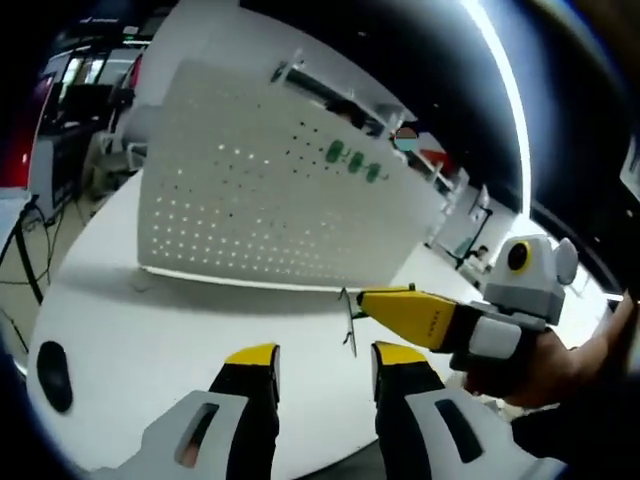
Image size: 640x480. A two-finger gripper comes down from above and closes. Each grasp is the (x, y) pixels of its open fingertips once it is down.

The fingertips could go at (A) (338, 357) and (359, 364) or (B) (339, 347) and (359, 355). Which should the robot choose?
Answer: B

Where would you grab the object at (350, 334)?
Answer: [[337, 336], [358, 344]]

